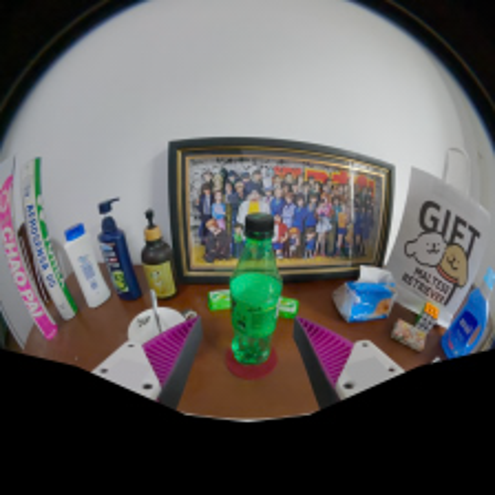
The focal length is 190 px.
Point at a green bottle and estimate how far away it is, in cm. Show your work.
Pixel: (257, 281)
Edges: (230, 288), (281, 288)
Span in pixels = 281 − 230 = 51 px
Real span ≈ 5.8 cm
Distance from the camera = focal length × real span ÷ span in pixels = 190 × 5.8 ÷ 51 = 21.6 cm
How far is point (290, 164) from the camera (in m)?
0.425
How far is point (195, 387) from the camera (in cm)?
23.8
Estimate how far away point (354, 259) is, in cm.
50.9
